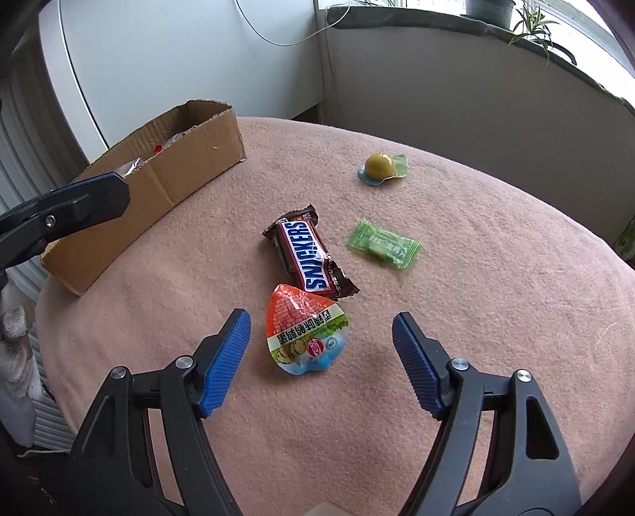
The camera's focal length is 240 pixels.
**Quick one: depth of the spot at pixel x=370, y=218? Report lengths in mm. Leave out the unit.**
179

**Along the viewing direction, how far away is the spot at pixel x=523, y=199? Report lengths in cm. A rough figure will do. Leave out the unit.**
18

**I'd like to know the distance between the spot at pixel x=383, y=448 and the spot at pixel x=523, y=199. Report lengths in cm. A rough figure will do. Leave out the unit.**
24

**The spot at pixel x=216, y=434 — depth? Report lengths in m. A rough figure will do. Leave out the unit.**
0.10

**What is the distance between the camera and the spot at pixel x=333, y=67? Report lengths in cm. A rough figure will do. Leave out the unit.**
58

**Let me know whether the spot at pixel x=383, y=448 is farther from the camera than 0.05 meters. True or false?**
True.

